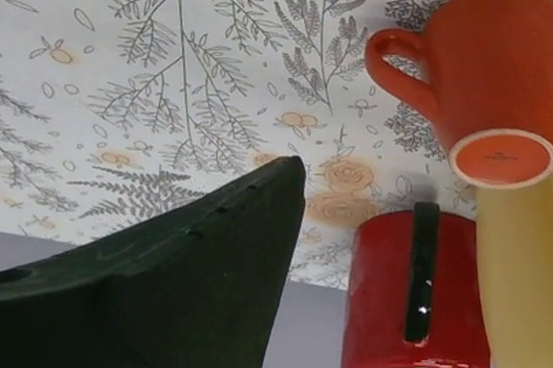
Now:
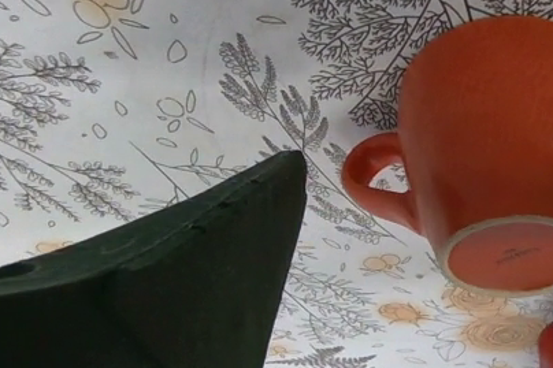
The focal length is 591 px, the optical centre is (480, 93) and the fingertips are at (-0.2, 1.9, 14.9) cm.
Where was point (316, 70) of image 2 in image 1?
out of view
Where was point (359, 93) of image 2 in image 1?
out of view
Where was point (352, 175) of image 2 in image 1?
[376, 52]
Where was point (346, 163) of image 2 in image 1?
[370, 41]
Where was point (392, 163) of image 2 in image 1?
[406, 57]
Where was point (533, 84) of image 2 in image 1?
out of view
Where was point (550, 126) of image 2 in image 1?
out of view
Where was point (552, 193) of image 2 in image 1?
out of view
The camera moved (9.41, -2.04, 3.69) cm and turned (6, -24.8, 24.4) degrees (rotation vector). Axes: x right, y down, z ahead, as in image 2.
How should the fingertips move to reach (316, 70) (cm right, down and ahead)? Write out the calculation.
Same point in image 1: out of view, so can't triangulate
Estimated depth ≈ 17.2 cm
Right of the camera = (x − centre x) × depth / focal length = (316 − 480) × 17.2 / 591 = -4.8 cm
Down from the camera = (y − centre y) × depth / focal length = (70 − 93) × 17.2 / 591 = -0.7 cm
From the fingertips = (right, down, depth) − fingertips = (-4.8, -0.7, 17.2) − (-0.2, 1.9, 14.9) = (-4.6, -2.6, 2.3) cm
Between the fingers? no
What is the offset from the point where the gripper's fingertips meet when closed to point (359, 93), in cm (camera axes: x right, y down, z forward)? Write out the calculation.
Same point in image 1: out of view, so can't triangulate
Estimated depth ≈ 17.8 cm
Right of the camera = (x − centre x) × depth / focal length = (359 − 480) × 17.8 / 591 = -3.6 cm
Down from the camera = (y − centre y) × depth / focal length = (93 − 93) × 17.8 / 591 = 0.0 cm
From the fingertips = (right, down, depth) − fingertips = (-3.6, 0.0, 17.8) − (-0.2, 1.9, 14.9) = (-3.4, -1.9, 2.9) cm
Between the fingers? no
